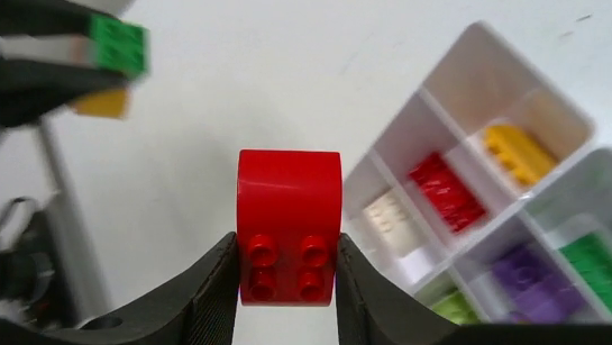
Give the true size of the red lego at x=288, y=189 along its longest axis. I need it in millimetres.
~51 millimetres
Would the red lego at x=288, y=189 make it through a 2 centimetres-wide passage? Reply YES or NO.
NO
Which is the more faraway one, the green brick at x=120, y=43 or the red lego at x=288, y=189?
The green brick
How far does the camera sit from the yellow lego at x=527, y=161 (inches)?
~12.3 inches
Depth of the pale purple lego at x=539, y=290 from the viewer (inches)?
~10.8 inches
